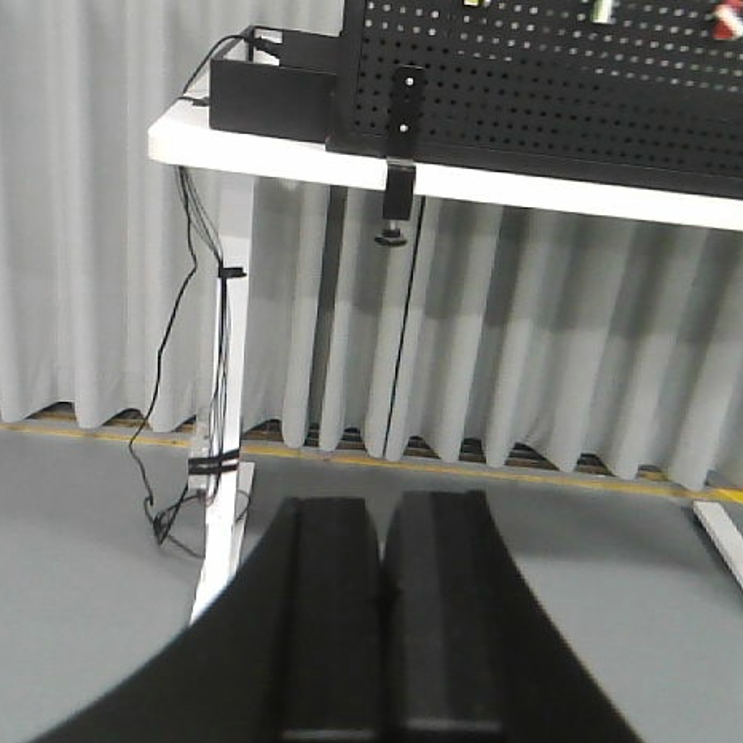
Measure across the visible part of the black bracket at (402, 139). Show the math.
Physical span: about 18.3 cm
Edges: (392, 246), (410, 66)
Span in pixels = sqrt((410 - 392)^2 + (246 - 66)^2) = 181 px
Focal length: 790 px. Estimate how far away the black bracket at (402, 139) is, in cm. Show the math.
Depth = focal length * physical span / span in pixels = 790 * 18.3 / 181 = 79.9 cm
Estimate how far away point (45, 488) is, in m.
1.56
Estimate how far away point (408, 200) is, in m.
0.81
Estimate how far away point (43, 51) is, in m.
1.43
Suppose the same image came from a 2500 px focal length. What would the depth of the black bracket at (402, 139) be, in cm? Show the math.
Depth = focal length * physical span / span in pixels = 2500 * 18.3 / 181 = 252.8 cm
